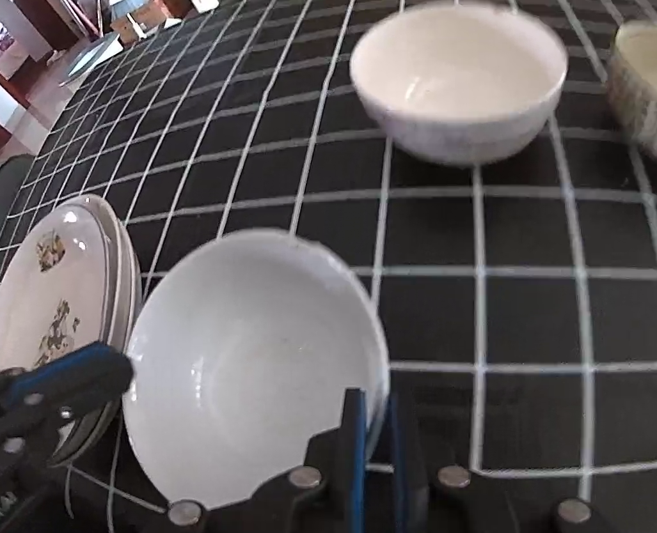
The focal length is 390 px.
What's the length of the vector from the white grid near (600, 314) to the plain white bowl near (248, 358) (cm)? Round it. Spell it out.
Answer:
sixteen centimetres
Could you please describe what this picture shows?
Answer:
White bowls and a stack of decorated plates sit on a black surface with white grid lines, with dark gripper parts visible along the bottom edge.
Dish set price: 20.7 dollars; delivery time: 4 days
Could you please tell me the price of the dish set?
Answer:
20.7 dollars
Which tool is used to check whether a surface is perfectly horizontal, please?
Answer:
A spirit level
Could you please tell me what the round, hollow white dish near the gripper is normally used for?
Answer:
It is normally used for holding or serving food such as soup, rice or cereal.
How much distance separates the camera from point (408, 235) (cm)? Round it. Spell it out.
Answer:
twenty centimetres
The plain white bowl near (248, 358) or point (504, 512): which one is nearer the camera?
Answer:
point (504, 512)
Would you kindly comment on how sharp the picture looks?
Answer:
The picture looks rather soft and slightly blurry, with little fine detail.
